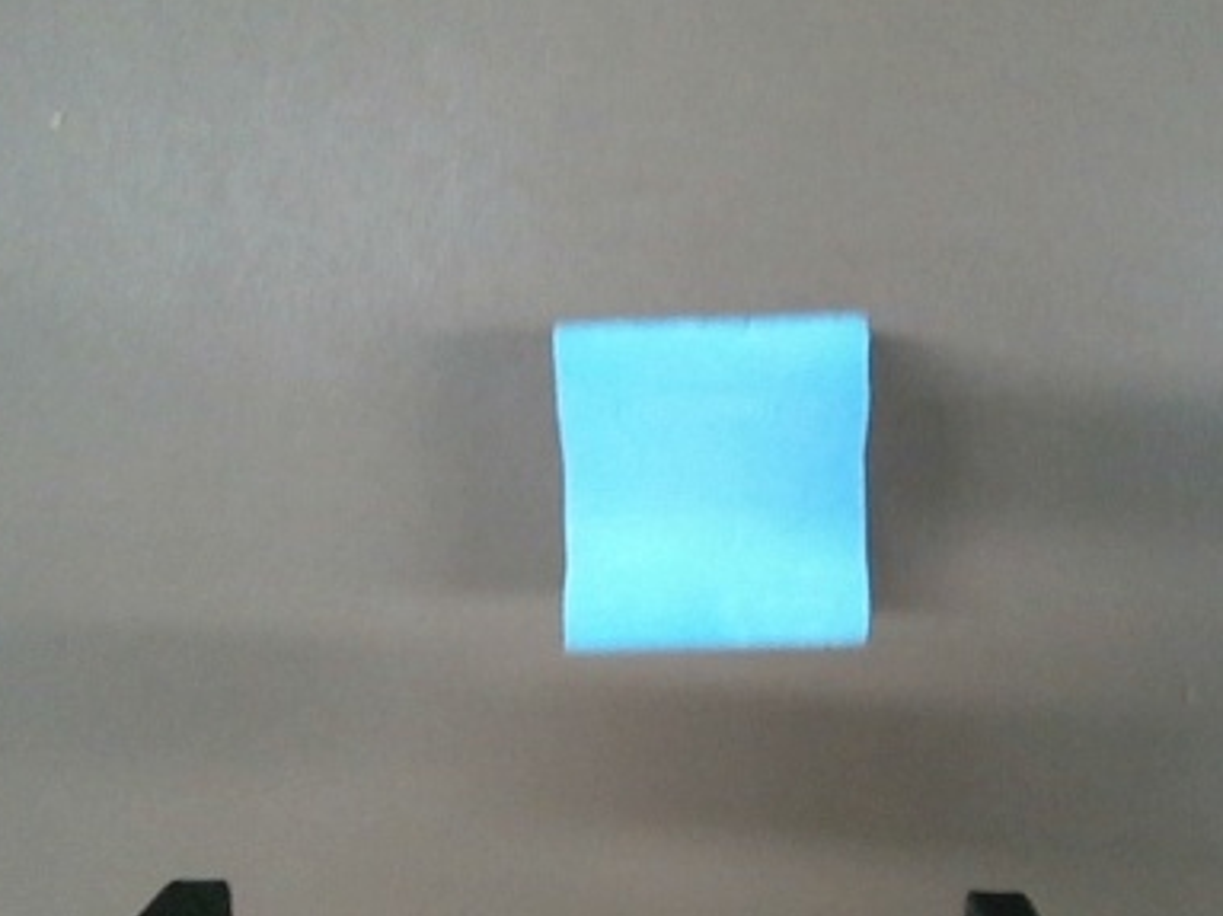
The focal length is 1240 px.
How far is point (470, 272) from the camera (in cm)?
27.8
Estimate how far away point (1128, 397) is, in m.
0.28
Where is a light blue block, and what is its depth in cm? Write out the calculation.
Location: (713, 432)
Edges: (709, 320), (720, 649)
Apparent size = √((720 − 709)² + (649 − 320)²) = 329 px
Physical size ≈ 6.1 cm
Distance from the camera = focal length × physical size ÷ apparent size = 1240 × 6.1 ÷ 329 = 23.0 cm
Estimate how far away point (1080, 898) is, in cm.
29.4
